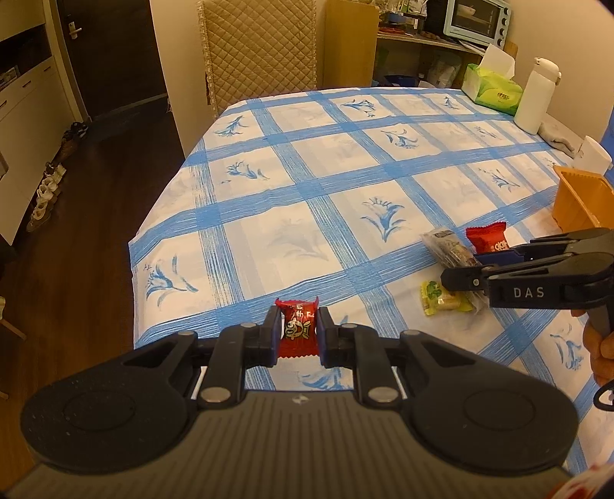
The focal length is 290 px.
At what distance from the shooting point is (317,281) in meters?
0.238

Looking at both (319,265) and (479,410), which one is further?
(319,265)

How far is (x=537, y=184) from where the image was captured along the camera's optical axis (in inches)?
13.37

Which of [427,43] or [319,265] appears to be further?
[427,43]

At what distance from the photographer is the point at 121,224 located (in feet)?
4.184

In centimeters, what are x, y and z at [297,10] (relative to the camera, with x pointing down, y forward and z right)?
(-85.3, 79.8, -0.7)

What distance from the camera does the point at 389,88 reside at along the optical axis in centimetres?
51.6

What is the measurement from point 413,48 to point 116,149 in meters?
2.088

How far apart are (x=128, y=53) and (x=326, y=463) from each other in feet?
9.595

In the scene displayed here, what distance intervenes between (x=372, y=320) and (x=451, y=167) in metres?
0.258

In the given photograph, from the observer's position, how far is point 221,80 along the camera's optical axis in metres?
0.898

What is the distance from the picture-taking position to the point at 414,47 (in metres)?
1.163

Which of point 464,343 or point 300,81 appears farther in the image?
point 300,81

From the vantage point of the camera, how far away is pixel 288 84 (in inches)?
39.40

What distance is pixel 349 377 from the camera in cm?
18.8

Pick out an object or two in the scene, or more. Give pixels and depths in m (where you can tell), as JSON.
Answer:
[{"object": "blue-checked tablecloth", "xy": [345, 173], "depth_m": 0.327}, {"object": "white bottle", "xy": [535, 100]}, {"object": "small red candy", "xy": [297, 330], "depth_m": 0.140}, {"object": "green tissue box", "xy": [495, 92], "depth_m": 0.480}, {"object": "white cup", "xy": [593, 154]}, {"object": "clear packet", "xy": [447, 248]}]

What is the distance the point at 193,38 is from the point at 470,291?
4.082ft

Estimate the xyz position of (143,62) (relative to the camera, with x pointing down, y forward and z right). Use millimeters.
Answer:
(-1635, 1924, -1414)
